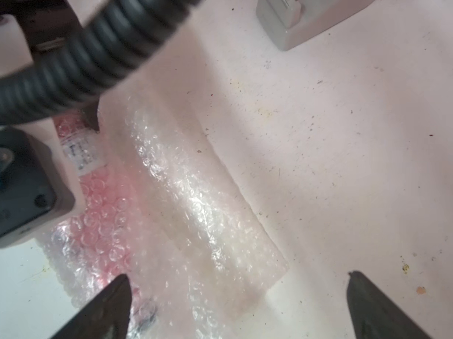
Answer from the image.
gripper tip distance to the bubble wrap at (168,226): 139 mm
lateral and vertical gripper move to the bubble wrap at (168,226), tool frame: left 67 mm and down 67 mm
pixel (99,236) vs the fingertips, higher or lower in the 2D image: higher
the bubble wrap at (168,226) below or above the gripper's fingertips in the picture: above
